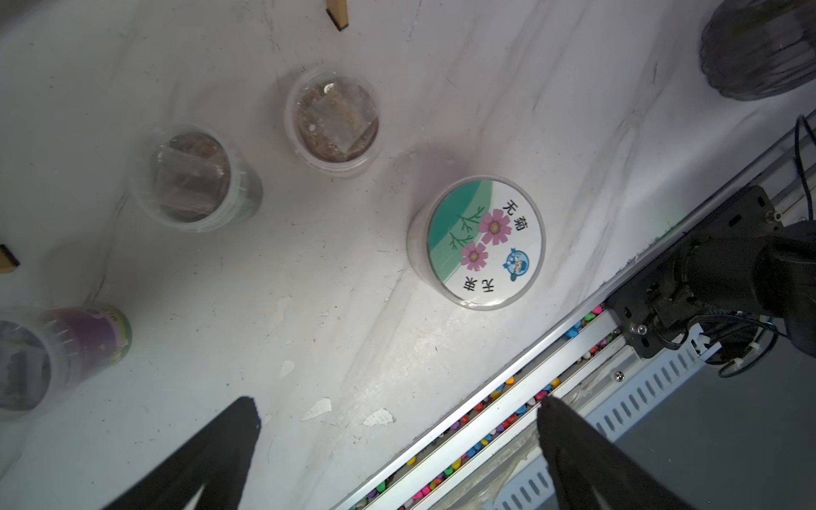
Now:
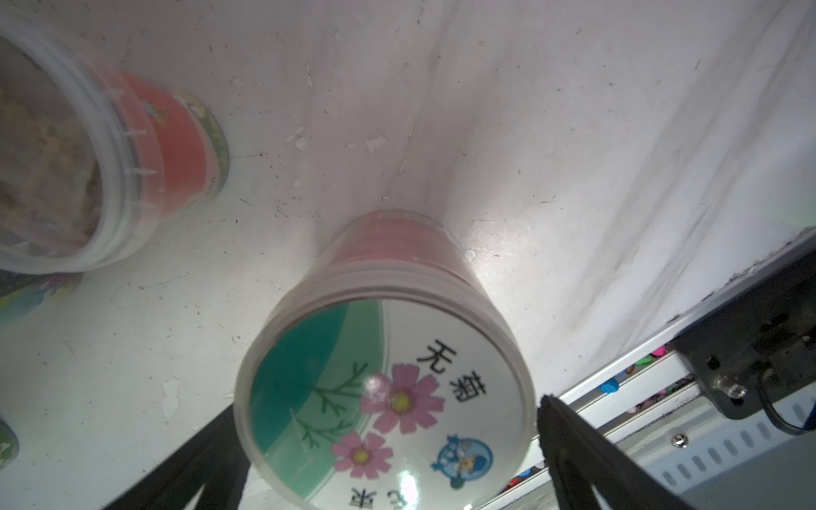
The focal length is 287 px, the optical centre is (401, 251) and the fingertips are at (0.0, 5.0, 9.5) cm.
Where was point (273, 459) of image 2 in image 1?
[434, 254]
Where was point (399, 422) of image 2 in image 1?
[492, 238]
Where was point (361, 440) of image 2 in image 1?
[475, 247]
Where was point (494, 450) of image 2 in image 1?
[529, 259]
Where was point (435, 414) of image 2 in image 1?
[507, 235]
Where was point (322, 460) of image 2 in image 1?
[456, 257]
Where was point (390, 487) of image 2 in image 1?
[484, 277]
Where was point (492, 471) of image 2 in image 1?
[528, 271]
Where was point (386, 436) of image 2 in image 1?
[486, 246]
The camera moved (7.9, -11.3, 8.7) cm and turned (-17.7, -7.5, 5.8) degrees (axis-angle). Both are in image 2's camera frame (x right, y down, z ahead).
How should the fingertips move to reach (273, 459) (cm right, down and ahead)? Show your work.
Match in image 1: (434, 254)
Lens distortion: small
Without the rotation = (434, 254) rotated by (17.7, 7.5, -5.8) degrees = (471, 156)
Parallax in y = 156 - 459 = -303 px
Pixels from centre = 156 - 251 = -95 px
Depth = (focal length × move down - pixels from centre × move ahead) / parallax = (287 × (-11.3) - (-95) × 8.7) / (-303) = (-3243.1 - (-826.5)) / (-303) = -2416.6 / (-303) = 8.0 cm
Right of the camera ≈ -3.5 cm
Down from the camera ≈ 5.4 cm
From the fingertips = (right, down, depth) - fingertips = (-3.5, 5.4, 8.0) - (0.0, 5.0, 9.5) = (-3.5, 0.4, -1.5) cm
Would closing now pinch that exact spot? maybe
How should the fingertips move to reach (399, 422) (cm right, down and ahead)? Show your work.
Match in image 1: (492, 238)
Lens distortion: small
Without the rotation = (492, 238) rotated by (17.7, 7.5, -5.8) degrees = (537, 129)
Parallax in y = 129 - 422 = -293 px
Pixels from centre = 129 - 251 = -122 px
Depth = (focal length × move down - pixels from centre × move ahead) / parallax = (287 × (-11.3) - (-122) × 8.7) / (-293) = (-3243.1 - (-1061.4)) / (-293) = -2181.7 / (-293) = 7.4 cm
Right of the camera ≈ -0.1 cm
Down from the camera ≈ 4.2 cm
From the fingertips = (right, down, depth) - fingertips = (-0.1, 4.2, 7.4) - (0.0, 5.0, 9.5) = (-0.1, -0.8, -2.1) cm
Would closing now pinch that exact spot? maybe
